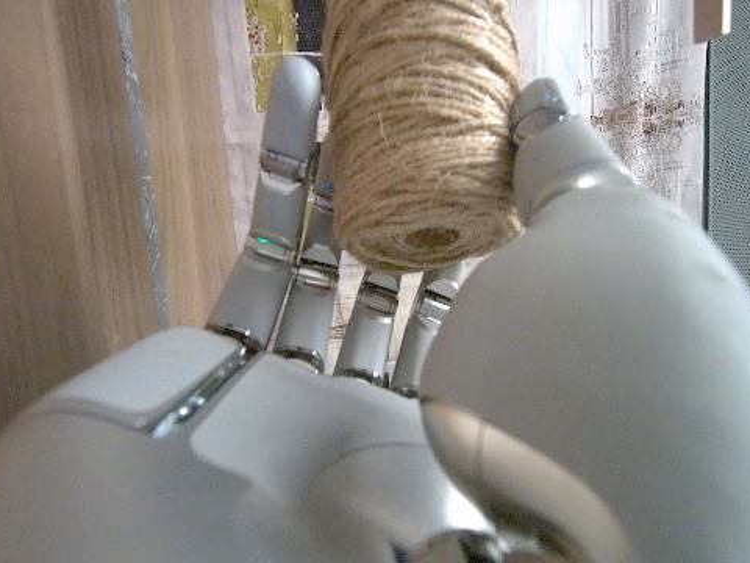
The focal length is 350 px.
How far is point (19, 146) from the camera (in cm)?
14.9
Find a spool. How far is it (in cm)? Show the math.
Location: (417, 125)
Endpoints: (329, 137), (510, 135)
Apparent size = sqrt((510 - 329)^2 + (137 - 135)^2) = 181 px
Physical size: about 5.1 cm
Distance = focal length * physical size / apparent size = 350 * 5.1 / 181 = 9.9 cm
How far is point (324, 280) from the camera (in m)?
0.12
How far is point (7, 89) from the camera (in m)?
0.14
